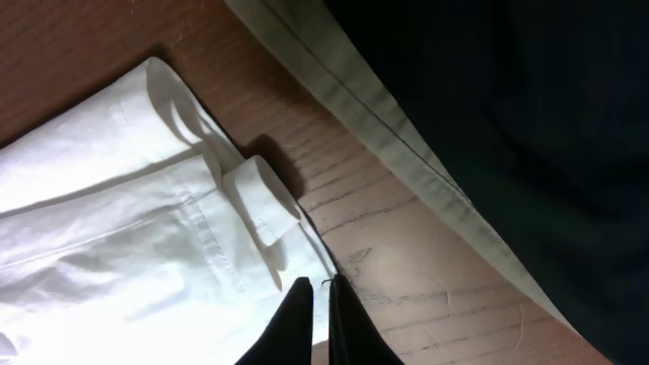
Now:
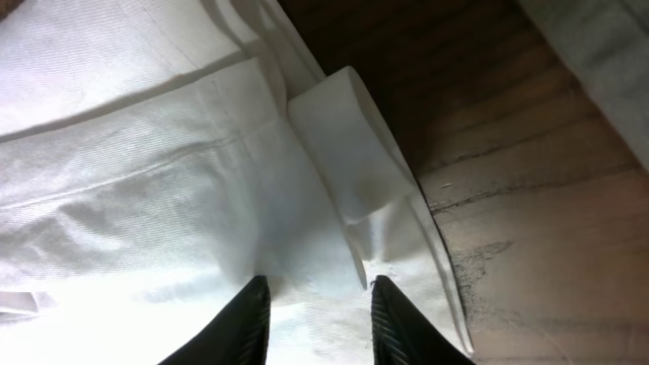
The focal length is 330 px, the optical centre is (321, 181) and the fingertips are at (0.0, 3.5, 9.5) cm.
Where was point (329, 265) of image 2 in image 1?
[255, 278]
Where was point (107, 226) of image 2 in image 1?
[103, 266]
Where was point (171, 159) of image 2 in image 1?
[150, 217]
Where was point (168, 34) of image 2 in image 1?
[146, 141]
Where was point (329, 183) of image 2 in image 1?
[250, 225]
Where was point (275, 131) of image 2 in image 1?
[215, 195]
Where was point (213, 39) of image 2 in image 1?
[173, 142]
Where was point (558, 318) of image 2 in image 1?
[407, 295]
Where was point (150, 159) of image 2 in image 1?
[134, 218]
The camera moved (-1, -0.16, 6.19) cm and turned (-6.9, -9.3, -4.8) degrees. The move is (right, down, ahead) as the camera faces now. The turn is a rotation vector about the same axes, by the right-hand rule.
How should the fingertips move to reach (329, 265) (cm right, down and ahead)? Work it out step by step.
In image 1: (255, 278)
Lens distortion: small
Corrected for the turn = (255, 278) rotated by (6.9, 9.3, 4.8) degrees = (305, 231)
Shift in y = 231 - 265 = -34 px
Pixels from centre = 231 - 181 = 50 px
Depth = (focal length * move down - pixels from centre * move ahead) / shift = (330 * (-0.16) - 50 * 6.19) / (-34) = (-52.8 - 309.5) / (-34) = -362.3 / (-34) = 10.7 cm
Right of the camera = (x - centre x) * depth / focal length = (329 - 321) * 10.7 / 330 = 0.3 cm
Down from the camera = (y - centre y) * depth / focal length = (265 - 181) * 10.7 / 330 = 2.7 cm
From the fingertips = (right, down, depth) - fingertips = (0.3, 2.7, 10.7) - (0.0, 3.5, 9.5) = (0.3, -0.8, 1.2) cm
If I closed now, would that point be between the fingertips? maybe
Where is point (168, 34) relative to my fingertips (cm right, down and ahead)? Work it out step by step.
In image 1: (146, 141)
Lens distortion: small
Corrected for the turn = (146, 141) rotated by (6.9, 9.3, 4.8) degrees = (212, 92)
Shift in y = 92 - 34 = 58 px
Pixels from centre = 92 - 181 = -89 px
Depth = (focal length * move down - pixels from centre * move ahead) / shift = (330 * (-0.16) - (-89) * 6.19) / 58 = (-52.8 - (-550.91)) / 58 = 498.11 / 58 = 8.6 cm
Right of the camera = (x - centre x) * depth / focal length = (168 - 321) * 8.6 / 330 = -4.0 cm
Down from the camera = (y - centre y) * depth / focal length = (34 - 181) * 8.6 / 330 = -3.8 cm
From the fingertips = (right, down, depth) - fingertips = (-4.0, -3.8, 8.6) - (0.0, 3.5, 9.5) = (-4.0, -7.3, -0.9) cm
If I closed now, would that point be between the fingertips? no
